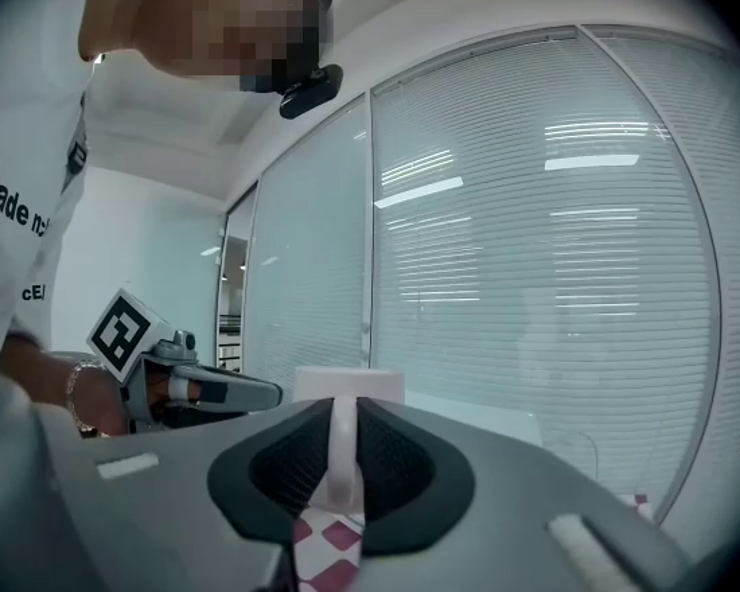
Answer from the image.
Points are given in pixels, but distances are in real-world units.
**distance from pixel (x=194, y=257) to pixel (x=485, y=180)? Reply in plain English.**
As the crow flies, pixel (x=194, y=257) to pixel (x=485, y=180) is 282.2 centimeters.

**Please give distance of pixel (x=259, y=303) from pixel (x=490, y=276). Reply in plain English.**
Going straight from pixel (x=259, y=303) to pixel (x=490, y=276) covers 136.5 centimeters.

**For the cup and pixel (x=441, y=163), which is farther from the camera? Reply in plain English. It may not be in the frame, in which case answer "missing".**
Given the cup and pixel (x=441, y=163), the farther one from the lens is pixel (x=441, y=163).

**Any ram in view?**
No

